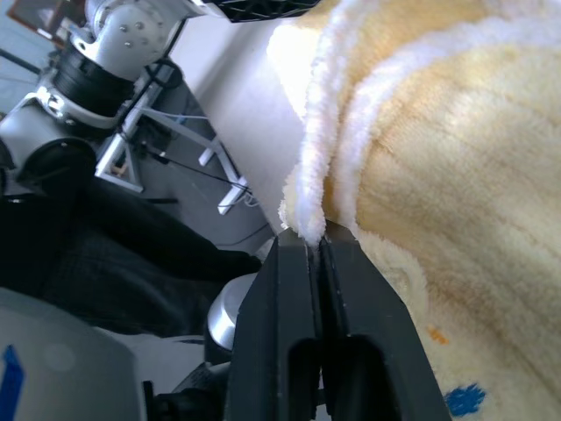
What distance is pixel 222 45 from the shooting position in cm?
34.6

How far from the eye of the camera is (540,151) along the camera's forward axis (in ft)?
0.285

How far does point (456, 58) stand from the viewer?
10.0 cm

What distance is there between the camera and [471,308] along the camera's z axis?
0.091 meters

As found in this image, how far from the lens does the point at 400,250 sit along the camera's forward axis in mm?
97

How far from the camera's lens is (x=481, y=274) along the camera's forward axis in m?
0.090

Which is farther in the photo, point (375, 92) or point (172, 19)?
point (172, 19)

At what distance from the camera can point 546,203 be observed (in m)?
0.086

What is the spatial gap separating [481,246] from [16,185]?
0.363 m

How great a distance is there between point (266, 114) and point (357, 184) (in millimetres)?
182

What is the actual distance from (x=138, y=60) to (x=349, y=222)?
0.857 feet

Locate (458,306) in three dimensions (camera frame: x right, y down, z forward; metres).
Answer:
(0.049, 0.026, 0.092)

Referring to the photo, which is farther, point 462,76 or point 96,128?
point 96,128

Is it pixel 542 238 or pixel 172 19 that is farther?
pixel 172 19

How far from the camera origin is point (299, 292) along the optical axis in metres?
0.065

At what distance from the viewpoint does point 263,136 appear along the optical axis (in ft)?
0.835

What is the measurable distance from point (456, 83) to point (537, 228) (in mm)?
45

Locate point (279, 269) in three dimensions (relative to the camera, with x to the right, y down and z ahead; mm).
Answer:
(1, 12, 70)

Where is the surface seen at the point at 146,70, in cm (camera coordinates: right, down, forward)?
(-11.1, -12.0, 29.6)

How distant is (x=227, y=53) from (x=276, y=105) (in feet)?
0.387
